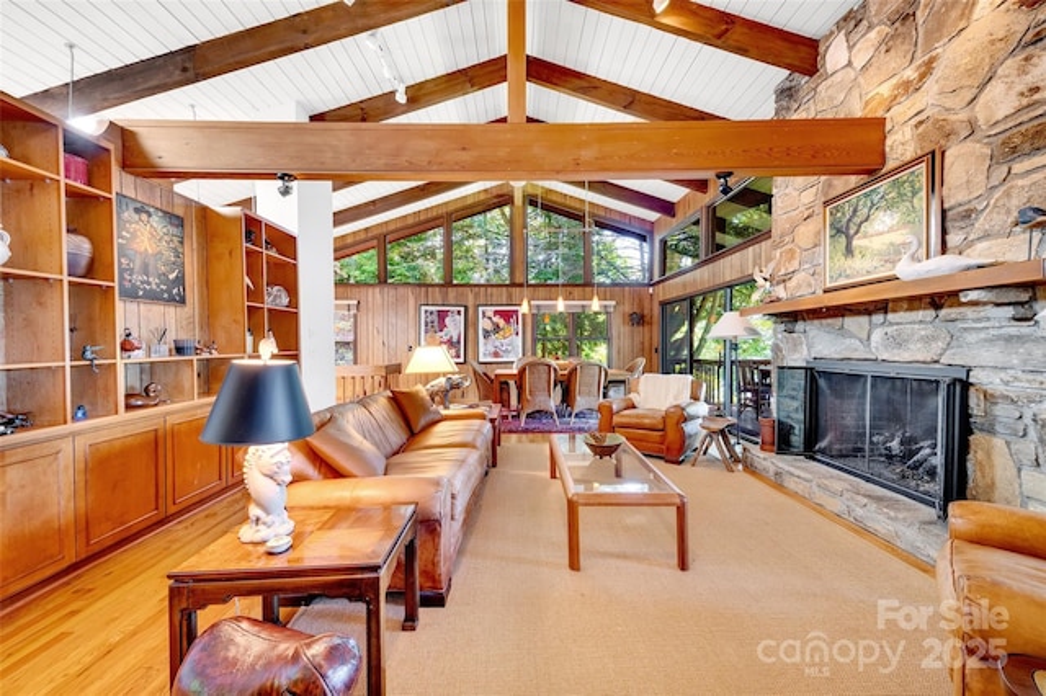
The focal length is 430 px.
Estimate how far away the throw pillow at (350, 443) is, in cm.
216.2
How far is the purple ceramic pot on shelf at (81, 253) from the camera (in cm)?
251.0
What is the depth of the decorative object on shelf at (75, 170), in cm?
257.8
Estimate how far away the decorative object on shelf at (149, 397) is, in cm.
294.1
